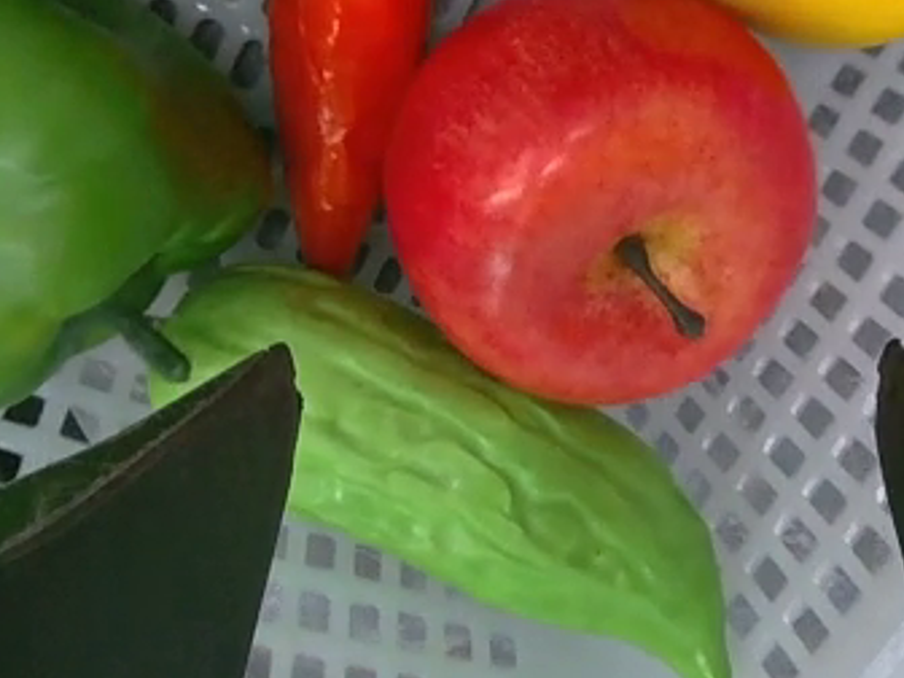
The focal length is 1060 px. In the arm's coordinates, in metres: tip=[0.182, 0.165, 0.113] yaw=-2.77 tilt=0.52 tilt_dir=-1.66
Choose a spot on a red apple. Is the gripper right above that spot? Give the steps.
Red apple: pixel (598, 184)
Where the gripper would land: (540, 289)
Error right in the picture ≈ 0.009 m
Error up in the picture ≈ 0.019 m
Picture right, in the arm's axes = (cos(yaw), sin(yaw)) = (cos(-2.77), sin(-2.77)) = (-0.932, -0.363)
Picture up, in the arm's axes = (-sin(yaw), cos(yaw)) = (0.363, -0.932)
Move = error right · picture right + error up · picture up = 0.009 · (-0.932, -0.363) + 0.019 · (0.363, -0.932) = (-0.001, -0.021) m
New position = tip + move = (0.182, 0.165) + (-0.001, -0.021) = (0.181, 0.144) m
Distance to move = √((-0.001)² + (-0.021)²) = 0.021 m
Lined up (within 0.02 m)? 0.021 ≥ 0.02, so no
